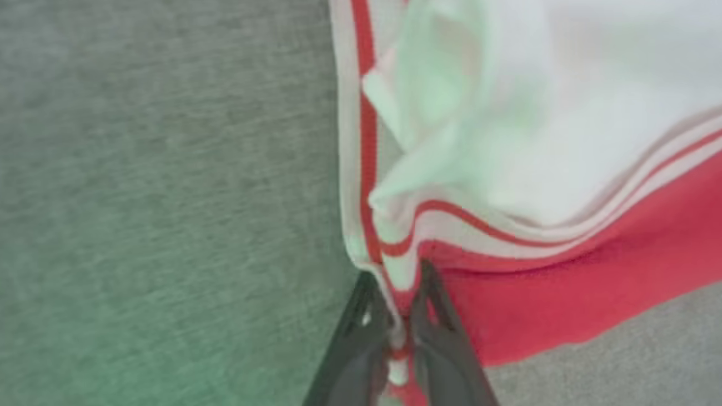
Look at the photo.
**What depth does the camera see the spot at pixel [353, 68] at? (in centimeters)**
roughly 8.1 cm

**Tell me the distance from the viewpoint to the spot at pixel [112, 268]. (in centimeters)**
roughly 8.6 cm

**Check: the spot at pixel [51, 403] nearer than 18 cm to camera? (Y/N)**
Y

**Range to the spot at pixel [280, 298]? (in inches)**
roughly 3.6 in

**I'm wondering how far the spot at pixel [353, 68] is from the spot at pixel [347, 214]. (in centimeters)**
roughly 3.0 cm

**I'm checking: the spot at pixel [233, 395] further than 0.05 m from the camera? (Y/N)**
Y

